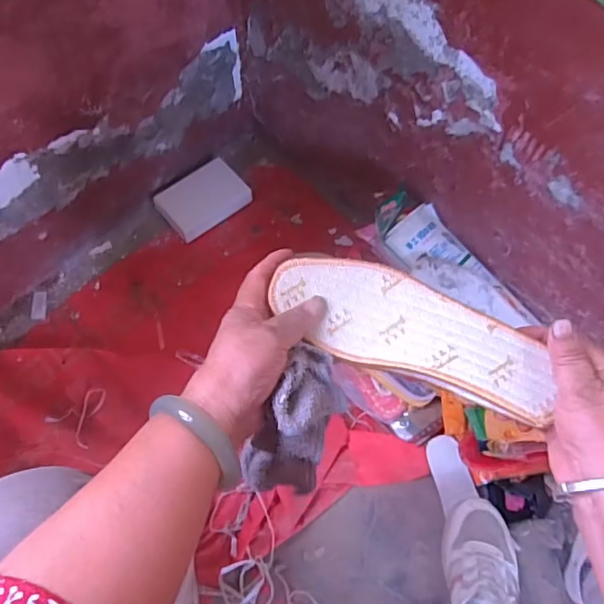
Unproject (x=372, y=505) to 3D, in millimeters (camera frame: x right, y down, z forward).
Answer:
(101, 297, 782)

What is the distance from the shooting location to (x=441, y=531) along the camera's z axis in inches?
30.08

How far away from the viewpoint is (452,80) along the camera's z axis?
666mm

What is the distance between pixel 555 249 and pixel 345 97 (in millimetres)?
372

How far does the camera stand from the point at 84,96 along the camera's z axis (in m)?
0.746

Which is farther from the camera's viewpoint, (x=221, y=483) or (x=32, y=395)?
(x=32, y=395)

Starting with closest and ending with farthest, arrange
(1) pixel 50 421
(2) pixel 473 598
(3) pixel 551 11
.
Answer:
1. (3) pixel 551 11
2. (2) pixel 473 598
3. (1) pixel 50 421

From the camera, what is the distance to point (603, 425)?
1.137 ft

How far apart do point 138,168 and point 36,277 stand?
260 millimetres

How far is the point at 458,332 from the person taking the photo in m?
0.389

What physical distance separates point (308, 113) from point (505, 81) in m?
0.395

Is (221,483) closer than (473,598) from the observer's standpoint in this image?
Yes

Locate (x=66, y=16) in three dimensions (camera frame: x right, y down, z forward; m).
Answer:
(-0.290, -0.349, 0.653)

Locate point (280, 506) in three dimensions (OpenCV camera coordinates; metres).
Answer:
(-0.030, 0.282, 0.730)

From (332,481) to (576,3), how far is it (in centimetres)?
63.0

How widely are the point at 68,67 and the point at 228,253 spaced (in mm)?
388

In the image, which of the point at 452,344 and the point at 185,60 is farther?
the point at 185,60

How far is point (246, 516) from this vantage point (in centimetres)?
75.0

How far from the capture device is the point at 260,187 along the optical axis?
1024mm

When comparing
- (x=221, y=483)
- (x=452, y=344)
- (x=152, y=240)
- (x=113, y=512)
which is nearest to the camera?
(x=113, y=512)

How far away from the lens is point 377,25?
27.35 inches

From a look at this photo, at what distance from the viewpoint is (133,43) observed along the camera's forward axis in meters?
0.757

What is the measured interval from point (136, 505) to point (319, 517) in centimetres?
53.7
